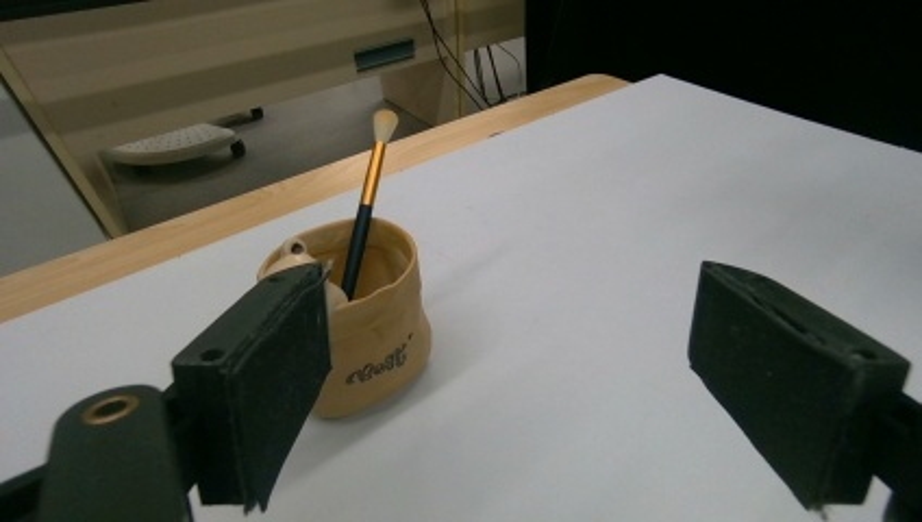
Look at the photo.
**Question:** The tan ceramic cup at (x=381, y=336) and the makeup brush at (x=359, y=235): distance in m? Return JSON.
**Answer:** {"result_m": 0.058}

